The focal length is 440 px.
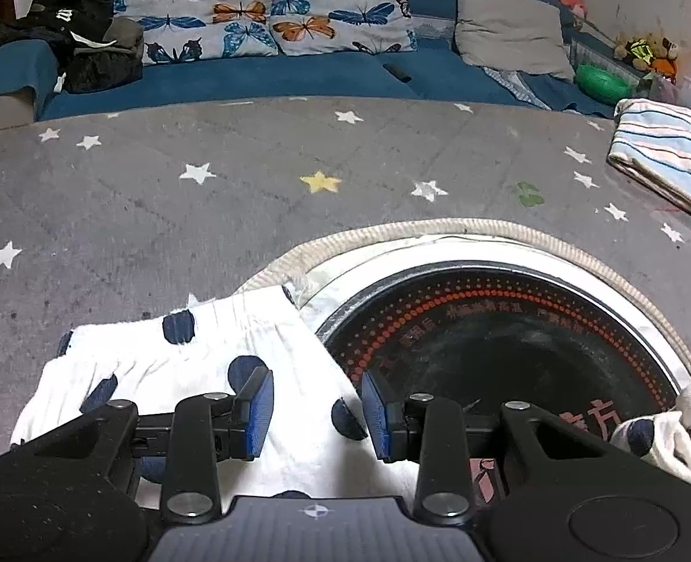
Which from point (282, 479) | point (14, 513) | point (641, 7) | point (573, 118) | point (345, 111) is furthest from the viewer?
point (641, 7)

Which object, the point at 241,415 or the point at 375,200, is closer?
the point at 241,415

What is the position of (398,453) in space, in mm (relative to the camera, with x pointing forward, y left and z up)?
(105, -14, -44)

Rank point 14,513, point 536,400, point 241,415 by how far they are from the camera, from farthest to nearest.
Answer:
point 536,400, point 241,415, point 14,513

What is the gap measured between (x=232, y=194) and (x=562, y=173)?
0.954 feet

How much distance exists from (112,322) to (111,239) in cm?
6.3

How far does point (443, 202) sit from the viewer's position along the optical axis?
298mm

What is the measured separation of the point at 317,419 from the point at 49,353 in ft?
0.43

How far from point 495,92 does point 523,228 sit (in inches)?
53.08

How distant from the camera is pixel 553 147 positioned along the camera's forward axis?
1.294 ft

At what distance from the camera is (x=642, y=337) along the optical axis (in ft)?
0.78

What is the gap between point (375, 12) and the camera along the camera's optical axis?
149.9 cm

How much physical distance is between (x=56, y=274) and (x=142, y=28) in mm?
1367

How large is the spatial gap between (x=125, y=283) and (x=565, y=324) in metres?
0.25

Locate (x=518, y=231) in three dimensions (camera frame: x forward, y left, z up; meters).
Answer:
(0.288, -0.121, 0.034)

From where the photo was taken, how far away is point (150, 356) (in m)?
0.17

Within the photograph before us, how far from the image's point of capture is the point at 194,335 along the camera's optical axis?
0.18 m

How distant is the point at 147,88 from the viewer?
109.6cm

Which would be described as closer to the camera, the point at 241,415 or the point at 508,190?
the point at 241,415

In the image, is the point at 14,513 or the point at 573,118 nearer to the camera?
the point at 14,513

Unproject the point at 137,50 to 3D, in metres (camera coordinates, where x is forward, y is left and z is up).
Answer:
(1.147, 0.657, 0.738)

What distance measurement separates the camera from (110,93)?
106.1 cm

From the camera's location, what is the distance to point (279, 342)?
7.45 inches
